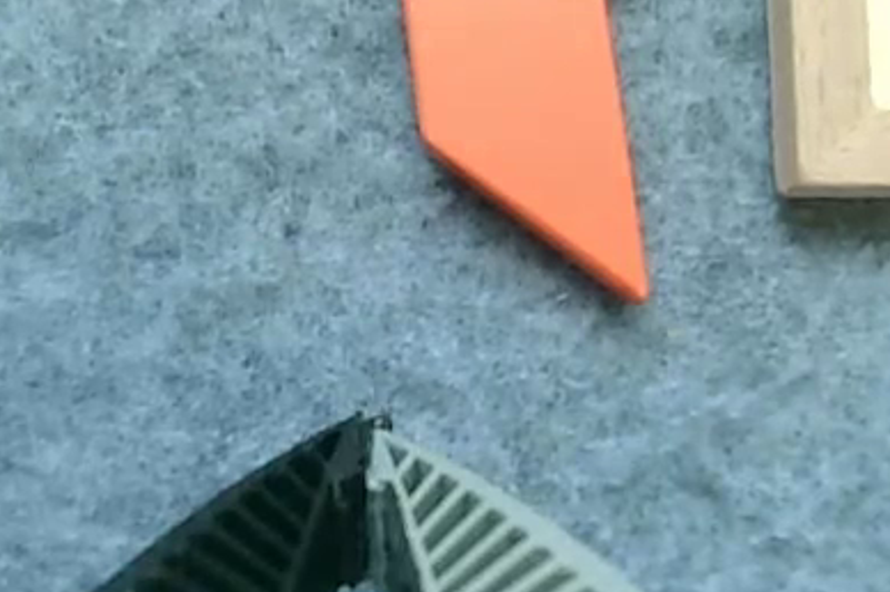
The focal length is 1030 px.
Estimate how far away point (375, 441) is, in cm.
12.3
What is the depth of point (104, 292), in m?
0.136
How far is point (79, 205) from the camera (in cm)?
13.6
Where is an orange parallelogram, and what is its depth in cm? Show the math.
Pixel: (512, 63)
Endpoints: (408, 52), (608, 23)
Apparent span = sqrt((608 - 408)^2 + (52 - 23)^2) = 202 px
Actual span ≈ 2.5 cm
Distance = focal length * actual span / apparent span = 1030 * 2.5 / 202 = 12.7 cm
